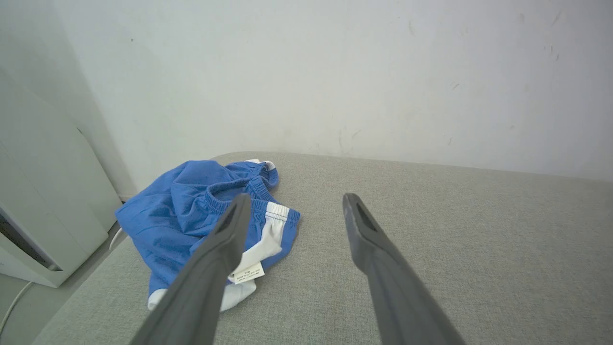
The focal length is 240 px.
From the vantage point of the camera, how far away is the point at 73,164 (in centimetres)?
66.6

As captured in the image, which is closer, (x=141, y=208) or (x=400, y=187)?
(x=141, y=208)

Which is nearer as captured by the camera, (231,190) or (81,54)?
(231,190)

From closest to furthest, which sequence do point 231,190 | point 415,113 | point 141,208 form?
point 141,208, point 231,190, point 415,113

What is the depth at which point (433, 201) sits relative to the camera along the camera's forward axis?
0.331 m

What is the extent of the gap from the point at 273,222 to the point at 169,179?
148 mm

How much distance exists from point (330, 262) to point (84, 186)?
2.746ft

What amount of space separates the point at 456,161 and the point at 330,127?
32.9 cm

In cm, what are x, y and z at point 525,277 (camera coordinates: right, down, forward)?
(22.3, 11.1, 22.5)

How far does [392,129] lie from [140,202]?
525 millimetres

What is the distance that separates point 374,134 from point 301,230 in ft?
1.268

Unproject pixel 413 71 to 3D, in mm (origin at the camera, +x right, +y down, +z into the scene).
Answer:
(234, -204, 499)

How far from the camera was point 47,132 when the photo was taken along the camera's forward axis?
0.581 meters

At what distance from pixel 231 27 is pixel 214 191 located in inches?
16.20

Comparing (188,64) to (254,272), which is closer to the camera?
(254,272)

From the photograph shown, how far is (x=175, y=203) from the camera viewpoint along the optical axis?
269mm

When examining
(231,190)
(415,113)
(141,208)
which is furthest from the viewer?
(415,113)

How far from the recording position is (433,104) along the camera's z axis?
528 mm

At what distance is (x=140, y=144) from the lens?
0.740 metres

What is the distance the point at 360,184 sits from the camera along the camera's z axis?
37.4cm

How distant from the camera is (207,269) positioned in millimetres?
67

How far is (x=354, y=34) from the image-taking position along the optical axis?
483 mm

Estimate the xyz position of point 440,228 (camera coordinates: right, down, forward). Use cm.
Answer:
(16.7, 7.4, 28.4)
